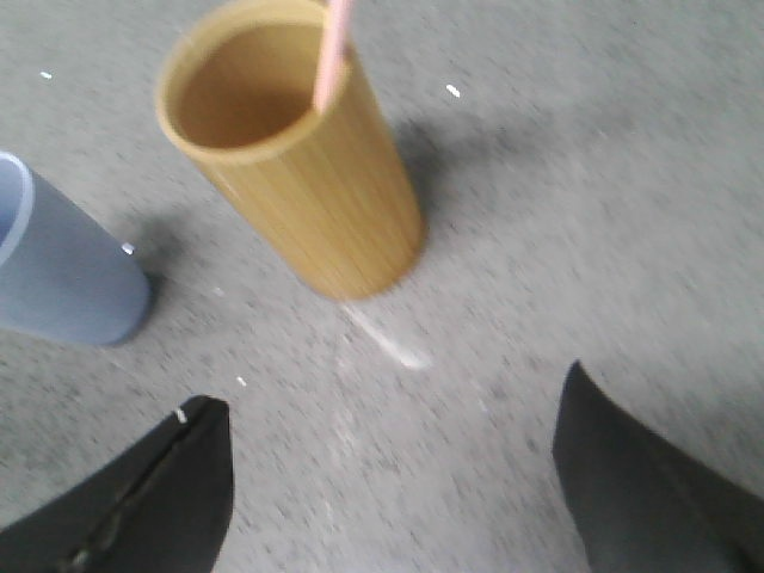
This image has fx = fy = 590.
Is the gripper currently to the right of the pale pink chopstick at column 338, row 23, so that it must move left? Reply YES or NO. YES.
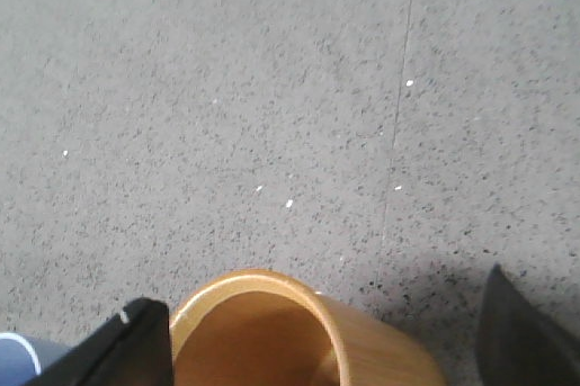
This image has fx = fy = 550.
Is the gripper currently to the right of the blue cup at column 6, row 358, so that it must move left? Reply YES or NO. YES.
